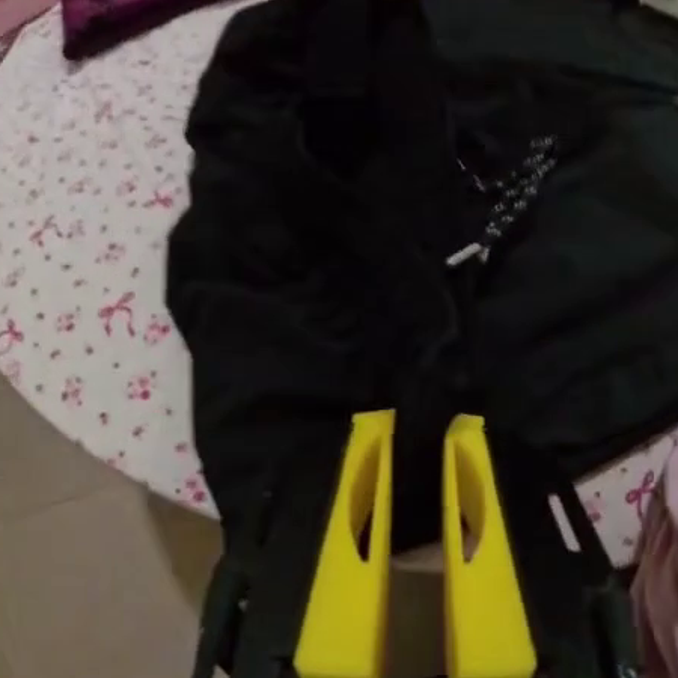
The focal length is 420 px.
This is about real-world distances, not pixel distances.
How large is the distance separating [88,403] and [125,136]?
0.26 metres

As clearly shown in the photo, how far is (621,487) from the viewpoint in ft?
0.72

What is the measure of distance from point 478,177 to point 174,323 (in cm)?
24.4

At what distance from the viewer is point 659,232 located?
0.29 meters

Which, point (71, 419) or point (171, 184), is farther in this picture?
point (171, 184)

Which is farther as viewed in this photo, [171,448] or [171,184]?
[171,184]

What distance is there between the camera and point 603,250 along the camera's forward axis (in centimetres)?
28.5

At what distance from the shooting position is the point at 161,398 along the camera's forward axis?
0.26 m

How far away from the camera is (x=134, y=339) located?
0.28 m

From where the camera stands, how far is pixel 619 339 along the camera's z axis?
25.6cm

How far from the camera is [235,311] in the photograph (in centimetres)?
25.5

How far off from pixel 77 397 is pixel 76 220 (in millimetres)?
161

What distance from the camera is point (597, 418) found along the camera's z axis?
23.6cm

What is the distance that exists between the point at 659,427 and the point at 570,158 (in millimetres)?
241

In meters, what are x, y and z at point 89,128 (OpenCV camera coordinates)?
(-0.262, -0.223, 0.387)

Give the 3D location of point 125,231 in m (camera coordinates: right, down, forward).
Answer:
(-0.169, -0.089, 0.320)

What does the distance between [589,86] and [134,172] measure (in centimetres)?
45.3

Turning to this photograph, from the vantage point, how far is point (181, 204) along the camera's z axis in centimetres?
32.6

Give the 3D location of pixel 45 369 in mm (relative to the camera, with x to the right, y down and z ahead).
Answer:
(-216, 13, 278)

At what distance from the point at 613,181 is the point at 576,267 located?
0.388 ft

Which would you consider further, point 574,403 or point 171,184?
point 171,184
